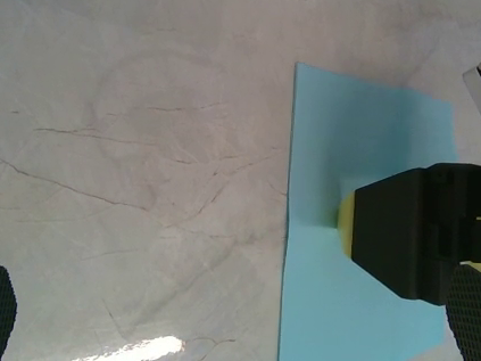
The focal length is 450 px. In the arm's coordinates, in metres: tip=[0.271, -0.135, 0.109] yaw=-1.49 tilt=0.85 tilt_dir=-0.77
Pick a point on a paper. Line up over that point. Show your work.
Paper: pixel (349, 330)
Going straight down, the gripper lands at: (62, 227)
Error right in the image: about 0.178 m
Error up in the image: about -0.085 m
Image right, in the arm's axes = (cos(yaw), sin(yaw)) = (cos(-1.49), sin(-1.49)) = (0.081, -0.997)
Image up, in the arm's axes = (-sin(yaw), cos(yaw)) = (0.997, 0.081)
Move = error right * image right + error up * image up = 0.178 * (0.081, -0.997) + (-0.085) * (0.997, 0.081) = (-0.070, -0.184) m
Goal = tip + move = (0.271, -0.135) + (-0.070, -0.184) = (0.201, -0.319) m
Distance to move = sqrt((-0.070)^2 + (-0.184)^2) = 0.197 m
Lined up before moving (within 0.02 m)? 0.197 >= 0.02, so no
